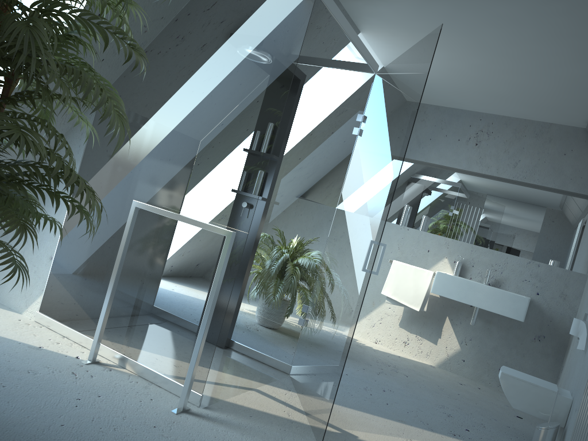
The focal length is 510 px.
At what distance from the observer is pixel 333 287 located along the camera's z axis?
113 inches

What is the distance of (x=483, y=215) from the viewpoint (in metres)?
4.99

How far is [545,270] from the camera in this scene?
4.59 meters

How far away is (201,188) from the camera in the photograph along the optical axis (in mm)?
2588

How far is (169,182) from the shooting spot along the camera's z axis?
8.79ft

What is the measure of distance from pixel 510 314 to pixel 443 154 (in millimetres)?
1694

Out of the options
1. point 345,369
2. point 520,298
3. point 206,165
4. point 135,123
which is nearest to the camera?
point 206,165

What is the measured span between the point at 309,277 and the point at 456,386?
192 centimetres

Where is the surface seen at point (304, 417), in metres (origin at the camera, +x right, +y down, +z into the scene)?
(0.05, 1.04, 2.69)

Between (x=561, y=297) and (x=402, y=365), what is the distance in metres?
1.53

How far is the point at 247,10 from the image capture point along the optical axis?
8.52ft

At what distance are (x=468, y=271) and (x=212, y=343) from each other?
3.18m

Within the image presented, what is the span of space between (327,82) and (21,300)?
2377mm

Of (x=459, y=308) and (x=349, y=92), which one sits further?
(x=459, y=308)

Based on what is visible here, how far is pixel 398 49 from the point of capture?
4012 mm

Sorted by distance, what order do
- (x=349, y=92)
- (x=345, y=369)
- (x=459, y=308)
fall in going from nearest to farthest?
(x=349, y=92), (x=345, y=369), (x=459, y=308)

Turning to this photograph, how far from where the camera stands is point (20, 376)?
7.32 feet

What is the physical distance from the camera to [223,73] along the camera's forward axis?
2.61 metres

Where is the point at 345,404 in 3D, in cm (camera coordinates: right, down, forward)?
(31, 111, 308)

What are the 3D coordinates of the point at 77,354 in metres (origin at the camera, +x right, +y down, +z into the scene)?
(-1.13, 0.70, 2.67)

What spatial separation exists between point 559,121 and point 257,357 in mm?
3418

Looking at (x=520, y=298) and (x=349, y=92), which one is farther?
(x=520, y=298)

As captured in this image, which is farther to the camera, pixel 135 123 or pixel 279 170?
pixel 279 170
